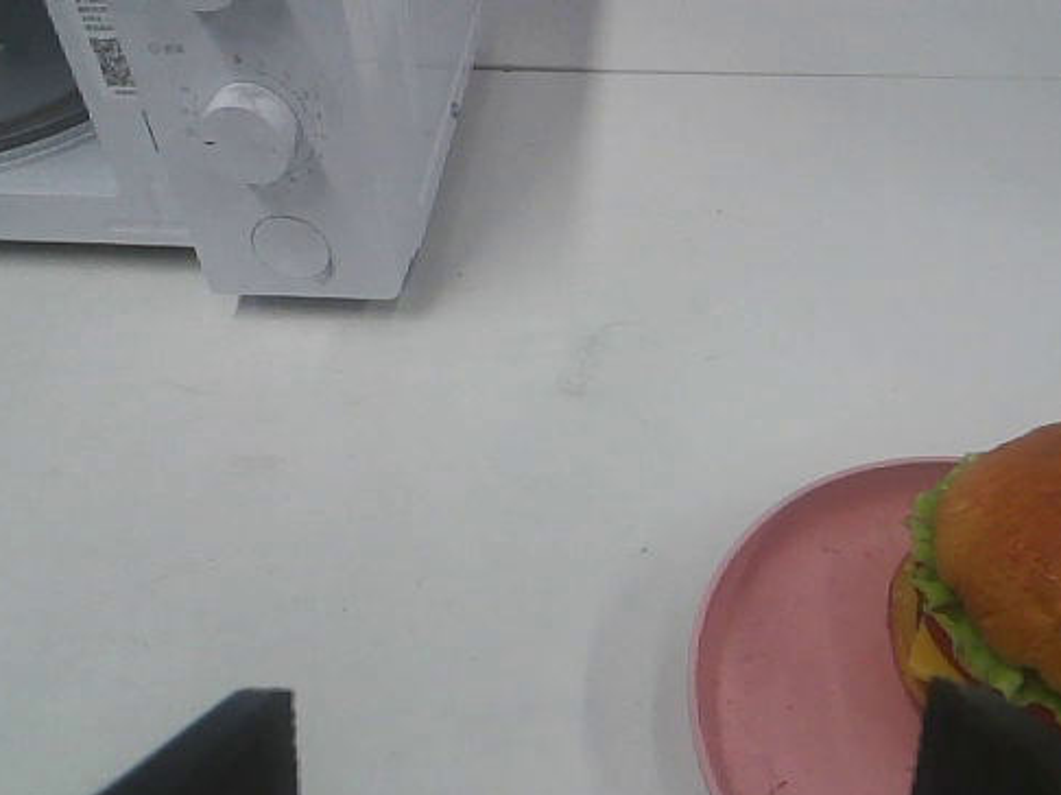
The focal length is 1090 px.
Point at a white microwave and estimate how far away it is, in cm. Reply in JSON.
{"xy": [267, 136], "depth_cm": 44.0}
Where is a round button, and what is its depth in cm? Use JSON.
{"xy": [291, 245], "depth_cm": 50.0}
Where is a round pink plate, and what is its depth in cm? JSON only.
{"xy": [806, 721], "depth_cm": 38.8}
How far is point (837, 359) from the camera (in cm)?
51.8
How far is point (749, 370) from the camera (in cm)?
51.2
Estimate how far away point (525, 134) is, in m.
0.643
